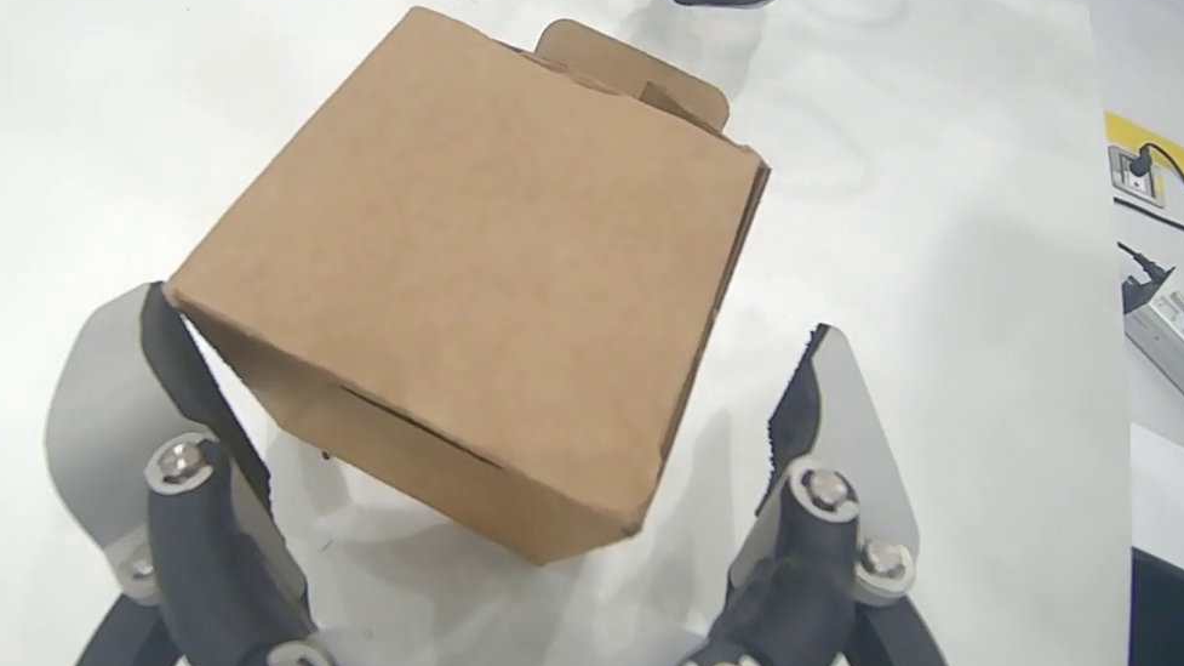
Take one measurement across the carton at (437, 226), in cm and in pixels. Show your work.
Actual span ~ 7.9 cm
Edges: (286, 145), (698, 366)
Apparent span = sqrt((698 - 286)**2 + (366 - 145)**2) = 468 px
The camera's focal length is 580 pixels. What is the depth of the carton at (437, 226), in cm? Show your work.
Distance from the camera = focal length * actual span / apparent span = 580 * 7.9 / 468 = 9.8 cm
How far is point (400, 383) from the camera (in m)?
0.084
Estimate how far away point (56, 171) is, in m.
0.188
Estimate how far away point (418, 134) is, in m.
0.105
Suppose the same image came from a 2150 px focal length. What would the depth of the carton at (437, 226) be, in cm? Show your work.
Distance from the camera = focal length * actual span / apparent span = 2150 * 7.9 / 468 = 36.3 cm
